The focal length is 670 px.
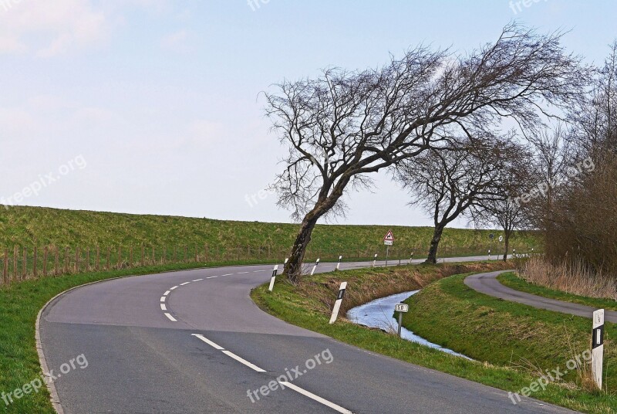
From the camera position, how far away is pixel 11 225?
178 ft

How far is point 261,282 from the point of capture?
3150cm

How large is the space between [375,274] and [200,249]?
2611 centimetres

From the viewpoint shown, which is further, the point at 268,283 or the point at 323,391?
the point at 268,283

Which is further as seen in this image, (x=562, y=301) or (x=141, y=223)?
(x=141, y=223)

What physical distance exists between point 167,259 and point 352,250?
2529 centimetres

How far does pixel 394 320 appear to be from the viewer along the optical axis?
27703 millimetres

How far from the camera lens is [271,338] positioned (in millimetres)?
14188

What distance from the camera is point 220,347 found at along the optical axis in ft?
41.0

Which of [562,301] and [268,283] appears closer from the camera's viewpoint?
[562,301]

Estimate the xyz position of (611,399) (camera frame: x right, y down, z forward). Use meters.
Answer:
(4.21, 2.67, 9.34)

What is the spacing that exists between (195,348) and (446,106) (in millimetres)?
18625

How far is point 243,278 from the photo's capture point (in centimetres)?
3344

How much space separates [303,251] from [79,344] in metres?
19.9

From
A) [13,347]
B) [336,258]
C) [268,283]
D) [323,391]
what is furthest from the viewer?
[336,258]

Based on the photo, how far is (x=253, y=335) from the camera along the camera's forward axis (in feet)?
47.8

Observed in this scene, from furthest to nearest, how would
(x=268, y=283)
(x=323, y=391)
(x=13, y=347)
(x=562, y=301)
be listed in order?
(x=268, y=283) > (x=562, y=301) > (x=13, y=347) > (x=323, y=391)

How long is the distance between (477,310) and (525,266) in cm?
1322

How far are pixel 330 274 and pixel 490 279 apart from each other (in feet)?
30.7

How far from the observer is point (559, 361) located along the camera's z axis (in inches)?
680

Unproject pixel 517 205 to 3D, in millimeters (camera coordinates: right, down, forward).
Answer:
(13060, -72, 42062)

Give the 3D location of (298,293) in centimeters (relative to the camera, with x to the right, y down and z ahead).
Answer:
(-41, 361, 2823)

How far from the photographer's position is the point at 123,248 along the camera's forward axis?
55875mm
